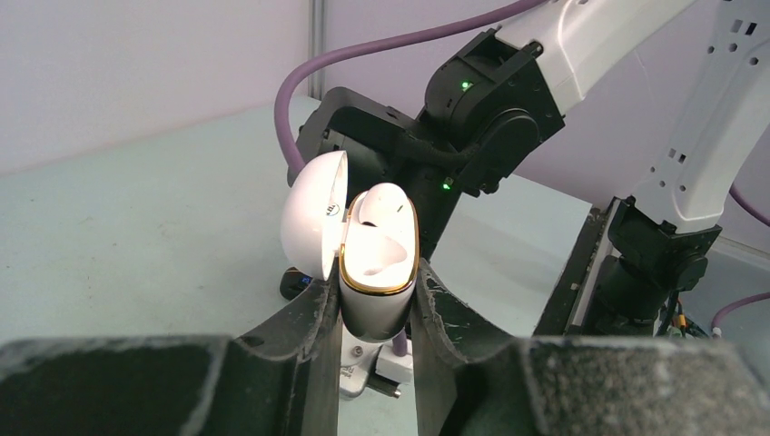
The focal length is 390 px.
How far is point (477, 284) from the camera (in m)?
0.487
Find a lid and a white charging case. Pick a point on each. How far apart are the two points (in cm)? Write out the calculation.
Lid: at (313, 208), depth ~ 9.9 cm
White charging case: at (378, 250), depth ~ 11.0 cm
Difference in the image plane ~ 2.0 cm
Depth difference = 11.0 - 9.9 = 1.1 cm
Total distance = sqrt(difference in the image plane**2 + depth difference**2) = sqrt(2.0**2 + 1.1**2) = 2.3 cm
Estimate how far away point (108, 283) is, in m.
0.416
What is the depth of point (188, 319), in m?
0.392
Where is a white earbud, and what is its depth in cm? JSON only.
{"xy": [386, 200], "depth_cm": 12.3}
